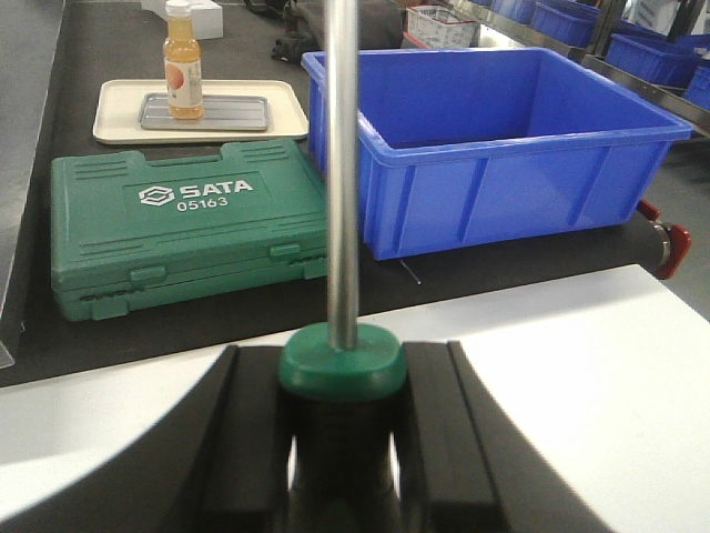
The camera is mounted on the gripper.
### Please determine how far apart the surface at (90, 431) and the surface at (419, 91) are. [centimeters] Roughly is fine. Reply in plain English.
Taking depth into account, the surface at (90, 431) and the surface at (419, 91) are 72 centimeters apart.

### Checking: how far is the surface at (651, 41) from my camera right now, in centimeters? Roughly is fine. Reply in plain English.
The depth of the surface at (651, 41) is 283 centimeters.

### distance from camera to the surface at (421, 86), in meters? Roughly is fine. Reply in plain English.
The distance from the camera to the surface at (421, 86) is 0.95 meters.

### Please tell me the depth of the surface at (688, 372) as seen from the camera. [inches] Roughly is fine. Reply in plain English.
The depth of the surface at (688, 372) is 27 inches.

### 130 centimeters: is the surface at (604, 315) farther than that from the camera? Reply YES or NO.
NO

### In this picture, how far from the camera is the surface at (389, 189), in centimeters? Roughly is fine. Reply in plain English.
The range from the camera to the surface at (389, 189) is 66 centimeters.

